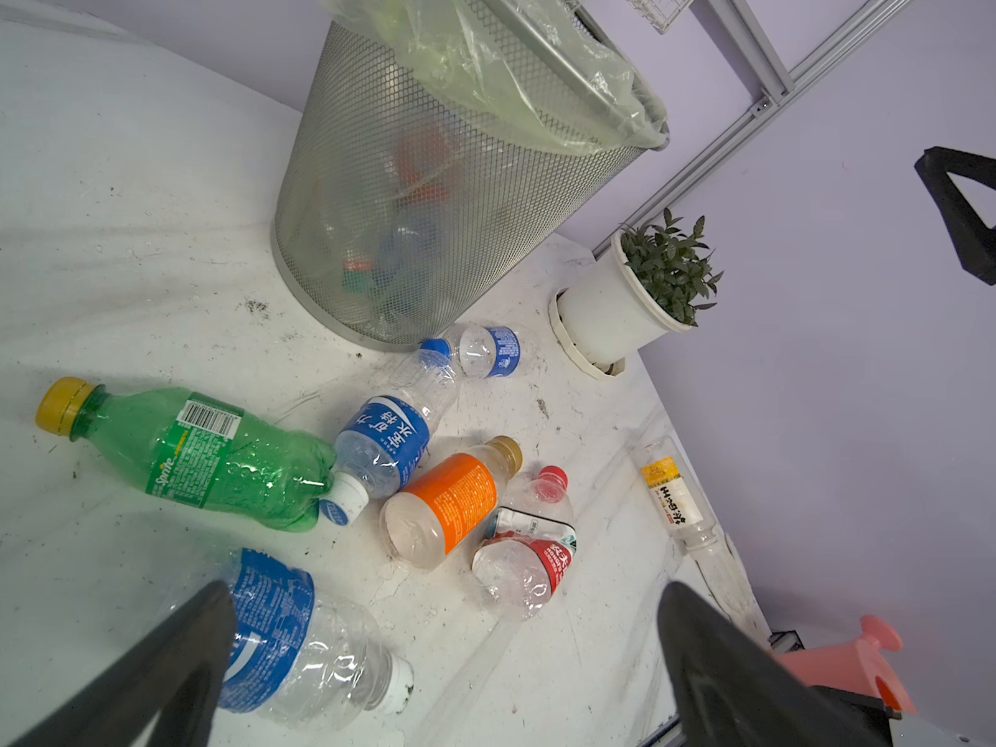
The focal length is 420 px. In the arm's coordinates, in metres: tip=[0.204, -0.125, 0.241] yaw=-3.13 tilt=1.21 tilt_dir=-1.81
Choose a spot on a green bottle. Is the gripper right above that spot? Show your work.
Green bottle: pixel (185, 444)
Spot straight below the gripper: (246, 674)
Error right in the picture ≈ -0.062 m
Error up in the picture ≈ 0.098 m
Picture right, in the arm's axes = (cos(yaw), sin(yaw)) = (cos(-3.13), sin(-3.13)) = (-1.000, -0.012)
Picture up, in the arm's axes = (-sin(yaw), cos(yaw)) = (0.012, -1.000)
Move = error right · picture right + error up · picture up = -0.062 · (-1.000, -0.012) + 0.098 · (0.012, -1.000) = (0.063, -0.097) m
Goal = tip + move = (0.204, -0.125) + (0.063, -0.097) = (0.267, -0.222) m
Distance to move = √(0.063² + (-0.097)²) = 0.116 m
Lined up (within 0.02 m)? 0.116 ≥ 0.02, so no
